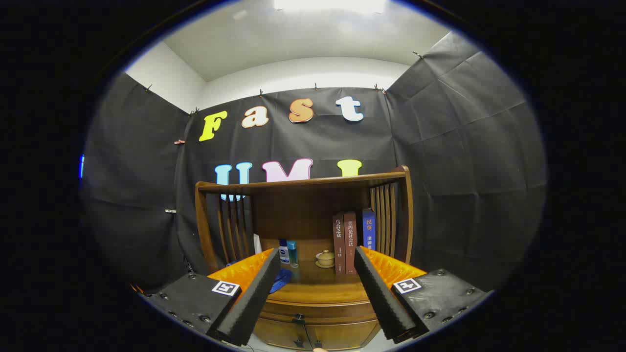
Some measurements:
For this image, determine the depth of the wooden countertop at pixel 318,283. Write numbers in words. Seventeen inches
what depth is the saucer at pixel 324,265 at
Write numbers in words. Twenty-one inches
How much distance separates the camera from the surface at 282,220? Write numbers in words. Twenty-seven inches
The surface at 402,253 or the surface at 431,203, which one's closer? The surface at 402,253
